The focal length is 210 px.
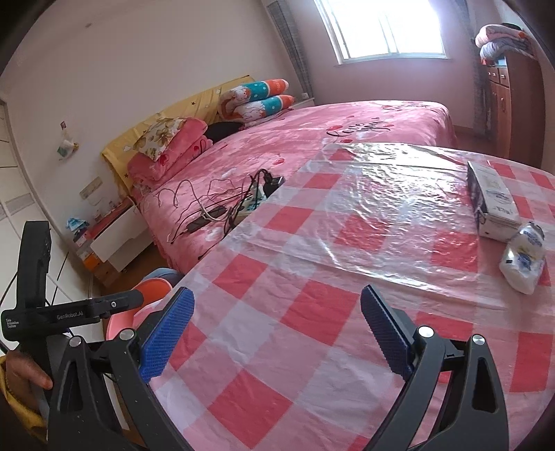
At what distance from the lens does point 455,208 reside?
20.7 cm

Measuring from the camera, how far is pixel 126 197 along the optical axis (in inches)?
63.15

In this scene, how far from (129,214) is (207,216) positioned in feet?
3.758

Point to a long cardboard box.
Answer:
[491, 198]

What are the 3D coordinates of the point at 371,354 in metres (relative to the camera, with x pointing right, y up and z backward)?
(0.071, -0.096, -0.134)

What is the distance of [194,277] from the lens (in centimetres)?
27.5

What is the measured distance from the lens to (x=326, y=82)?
234.7 centimetres

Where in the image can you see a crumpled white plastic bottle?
(522, 260)

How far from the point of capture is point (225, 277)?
26.0 cm

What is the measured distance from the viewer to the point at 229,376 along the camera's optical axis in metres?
0.154

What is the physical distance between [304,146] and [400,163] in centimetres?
59.5

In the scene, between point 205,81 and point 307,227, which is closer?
point 307,227

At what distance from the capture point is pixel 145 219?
118.9 cm

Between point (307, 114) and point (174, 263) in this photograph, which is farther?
point (307, 114)

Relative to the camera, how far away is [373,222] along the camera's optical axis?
0.807 ft

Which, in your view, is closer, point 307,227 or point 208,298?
point 208,298

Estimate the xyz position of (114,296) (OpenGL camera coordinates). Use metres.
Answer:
(-0.153, -0.062, -0.147)

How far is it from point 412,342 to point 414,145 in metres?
0.446

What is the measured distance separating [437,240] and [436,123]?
0.952 m
